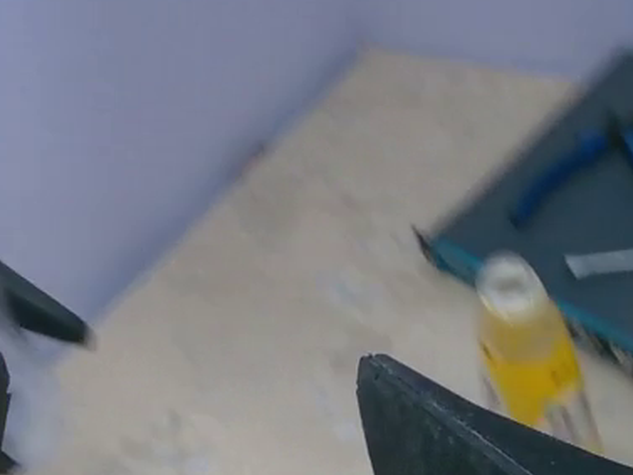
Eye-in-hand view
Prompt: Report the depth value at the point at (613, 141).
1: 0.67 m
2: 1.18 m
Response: 1: 0.67 m

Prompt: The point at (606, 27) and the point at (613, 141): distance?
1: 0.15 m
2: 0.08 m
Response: 1: 0.15 m

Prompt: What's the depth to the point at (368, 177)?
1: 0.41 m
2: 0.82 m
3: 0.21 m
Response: 2: 0.82 m

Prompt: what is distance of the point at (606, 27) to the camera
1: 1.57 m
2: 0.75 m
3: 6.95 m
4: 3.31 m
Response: 2: 0.75 m

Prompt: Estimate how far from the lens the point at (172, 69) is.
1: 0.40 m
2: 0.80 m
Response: 2: 0.80 m

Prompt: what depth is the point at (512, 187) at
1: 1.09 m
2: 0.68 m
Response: 2: 0.68 m

